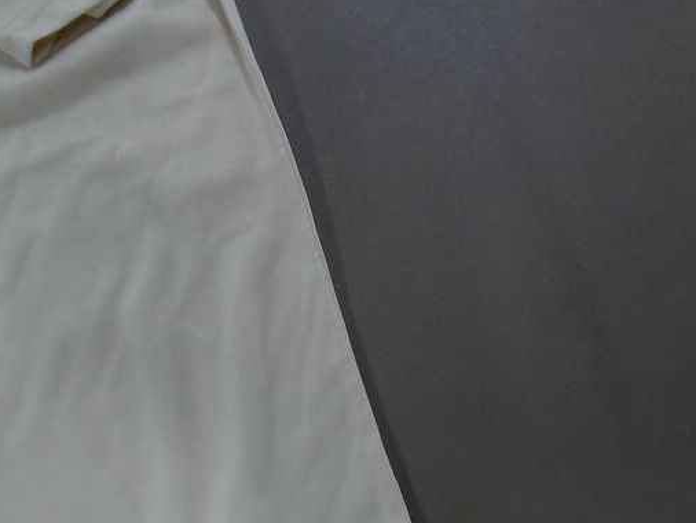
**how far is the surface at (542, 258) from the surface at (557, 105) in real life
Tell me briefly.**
Roughly 6.0 cm in a straight line.

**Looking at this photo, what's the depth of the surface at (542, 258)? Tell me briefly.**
Looks like 23.3 cm.

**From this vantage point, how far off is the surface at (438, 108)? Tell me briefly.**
Close to 24.7 cm.

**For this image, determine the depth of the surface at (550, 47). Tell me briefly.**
24.8 cm from the camera.

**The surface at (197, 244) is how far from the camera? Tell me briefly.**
Its depth is about 24.4 cm.

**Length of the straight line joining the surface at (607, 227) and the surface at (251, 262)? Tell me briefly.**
13.2 cm or so.

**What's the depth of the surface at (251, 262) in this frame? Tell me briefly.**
Looks like 24.1 cm.

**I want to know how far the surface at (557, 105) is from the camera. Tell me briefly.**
About 24.3 cm from the camera.

